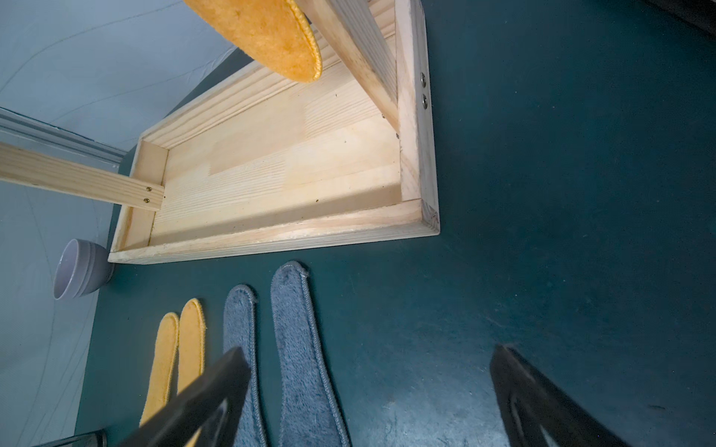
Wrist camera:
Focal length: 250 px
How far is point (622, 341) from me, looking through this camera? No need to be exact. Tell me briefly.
It's 0.15m away.
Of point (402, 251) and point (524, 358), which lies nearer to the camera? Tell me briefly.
The nearer one is point (524, 358).
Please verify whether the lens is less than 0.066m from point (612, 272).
no
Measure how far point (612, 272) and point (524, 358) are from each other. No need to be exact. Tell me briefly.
~0.08m
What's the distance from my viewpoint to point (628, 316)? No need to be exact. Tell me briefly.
Point (628, 316) sits about 0.15m away.
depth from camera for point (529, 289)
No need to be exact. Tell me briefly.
The camera is 0.18m from point (529, 289).
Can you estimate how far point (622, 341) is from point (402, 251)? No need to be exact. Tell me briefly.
Roughly 0.15m in a straight line.
